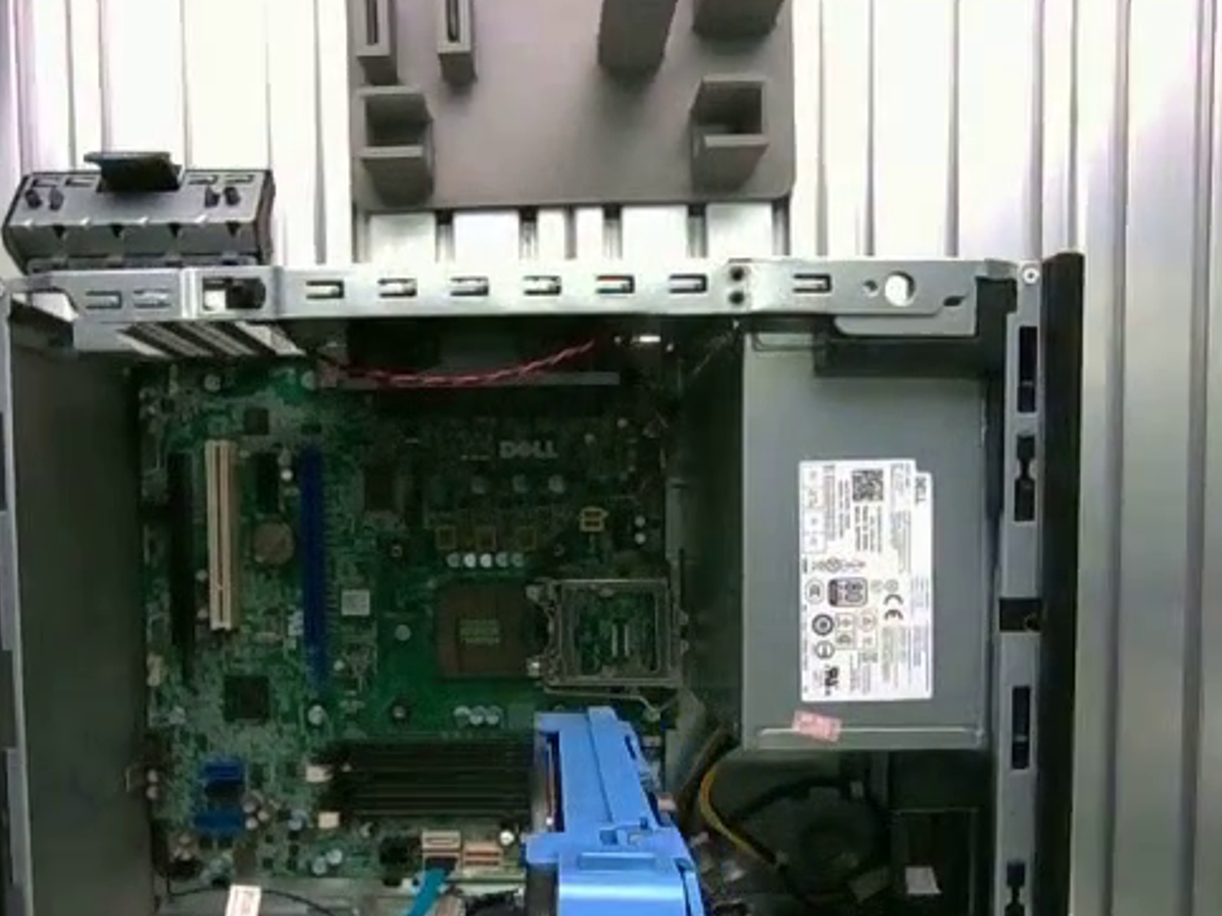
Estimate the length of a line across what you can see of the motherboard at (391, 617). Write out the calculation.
True size ≈ 24.5 cm
Opposite edges: (148, 628), (676, 605)
Size in the image = √((676 - 148)² + (628 - 605)²) = 529 px
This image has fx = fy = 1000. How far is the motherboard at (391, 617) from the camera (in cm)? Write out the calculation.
Distance from the camera = focal length × true size / size in the image = 1000 × 24.5 / 529 = 46.3 cm
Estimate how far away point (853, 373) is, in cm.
31.7
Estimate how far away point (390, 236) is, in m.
0.472
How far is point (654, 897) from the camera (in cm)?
13.1
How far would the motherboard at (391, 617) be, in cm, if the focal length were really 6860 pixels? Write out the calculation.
Distance from the camera = focal length × true size / size in the image = 6860 × 24.5 / 529 = 317.7 cm
